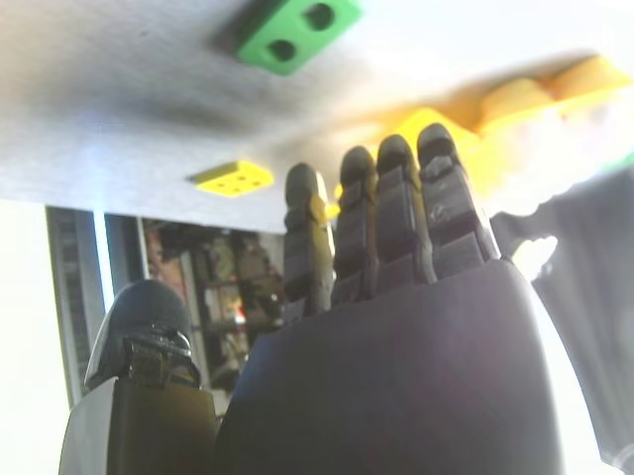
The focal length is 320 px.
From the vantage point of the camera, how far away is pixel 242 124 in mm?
173

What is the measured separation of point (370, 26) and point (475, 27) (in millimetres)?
49

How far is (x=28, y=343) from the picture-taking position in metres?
0.312

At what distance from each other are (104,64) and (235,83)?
4.8cm

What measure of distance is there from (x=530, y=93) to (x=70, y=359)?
456 millimetres

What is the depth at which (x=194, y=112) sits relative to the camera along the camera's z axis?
0.508ft

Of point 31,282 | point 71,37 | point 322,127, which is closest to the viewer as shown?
point 71,37

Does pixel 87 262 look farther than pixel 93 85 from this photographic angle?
Yes

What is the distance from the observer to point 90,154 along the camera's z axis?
17.1 cm

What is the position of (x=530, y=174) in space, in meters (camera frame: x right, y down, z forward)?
(0.109, -0.044, 0.185)

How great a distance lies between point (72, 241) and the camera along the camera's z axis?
356 mm

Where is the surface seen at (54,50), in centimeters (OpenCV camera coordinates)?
(-9.4, -6.7, 10.4)

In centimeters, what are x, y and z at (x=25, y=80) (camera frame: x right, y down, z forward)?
(-11.3, -6.2, 11.3)

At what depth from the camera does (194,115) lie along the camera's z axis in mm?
158

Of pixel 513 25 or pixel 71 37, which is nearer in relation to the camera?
pixel 71 37

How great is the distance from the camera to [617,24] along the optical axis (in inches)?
6.08

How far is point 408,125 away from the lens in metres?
0.197

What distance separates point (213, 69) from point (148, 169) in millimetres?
101

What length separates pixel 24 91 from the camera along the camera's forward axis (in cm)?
11.8

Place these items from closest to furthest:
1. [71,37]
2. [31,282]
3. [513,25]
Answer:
[71,37] → [513,25] → [31,282]

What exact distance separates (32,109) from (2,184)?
0.084 metres

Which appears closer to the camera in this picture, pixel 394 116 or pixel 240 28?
pixel 240 28

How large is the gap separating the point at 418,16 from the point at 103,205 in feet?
0.783
